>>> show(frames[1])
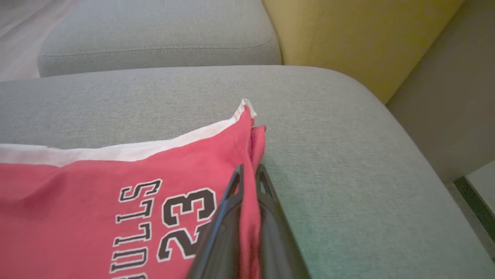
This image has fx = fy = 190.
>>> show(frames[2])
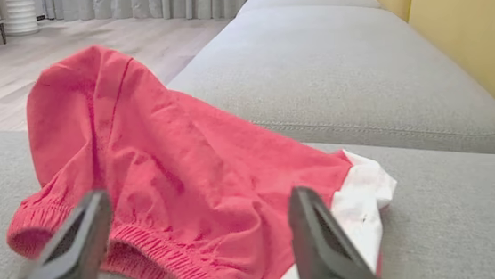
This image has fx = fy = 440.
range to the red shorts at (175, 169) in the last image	25.8 cm.
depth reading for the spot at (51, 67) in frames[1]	38.8 cm.
